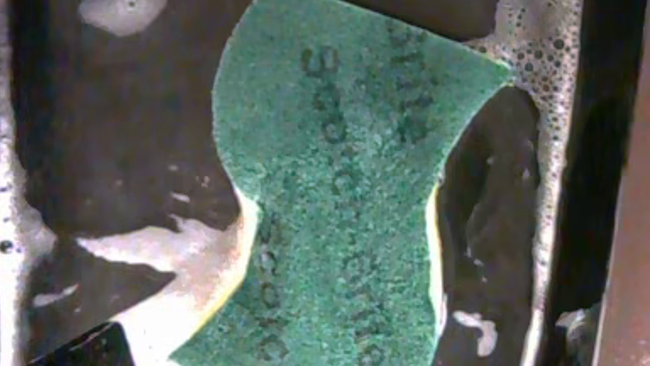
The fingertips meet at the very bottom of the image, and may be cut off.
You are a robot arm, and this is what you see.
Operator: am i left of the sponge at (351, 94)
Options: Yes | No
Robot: No
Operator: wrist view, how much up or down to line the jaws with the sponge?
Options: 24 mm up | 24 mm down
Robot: 24 mm up
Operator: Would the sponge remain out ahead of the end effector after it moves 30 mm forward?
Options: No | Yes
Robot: Yes
